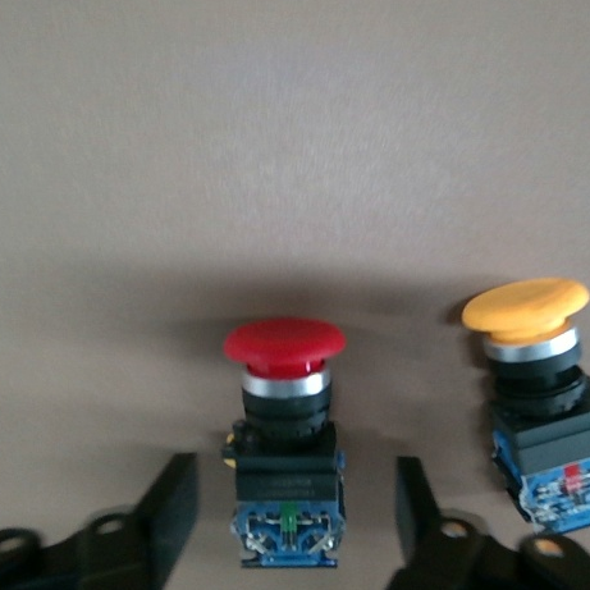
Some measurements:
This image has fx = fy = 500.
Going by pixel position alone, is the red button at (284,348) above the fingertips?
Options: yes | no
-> yes
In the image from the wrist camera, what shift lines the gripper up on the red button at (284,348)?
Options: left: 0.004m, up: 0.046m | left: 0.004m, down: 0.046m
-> left: 0.004m, up: 0.046m
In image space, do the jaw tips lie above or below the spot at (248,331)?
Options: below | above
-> below
